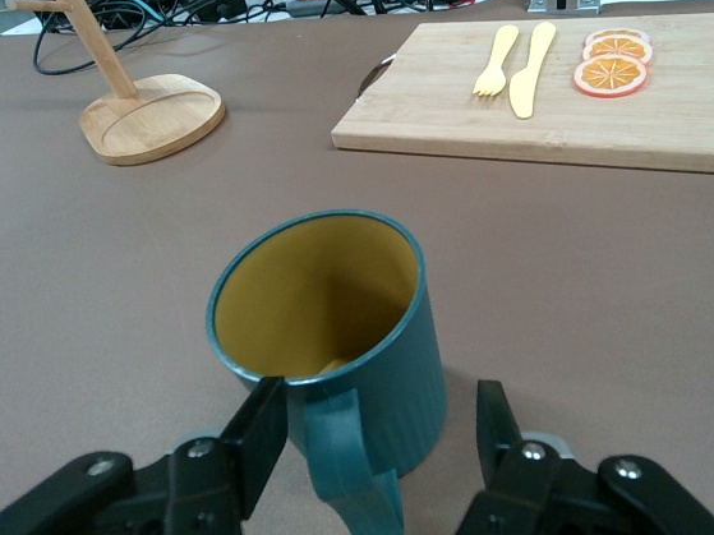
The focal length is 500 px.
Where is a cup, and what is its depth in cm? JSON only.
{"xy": [322, 305], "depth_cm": 24.1}
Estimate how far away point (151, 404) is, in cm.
27.0
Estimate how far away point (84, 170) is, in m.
0.488
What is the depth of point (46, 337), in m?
0.322
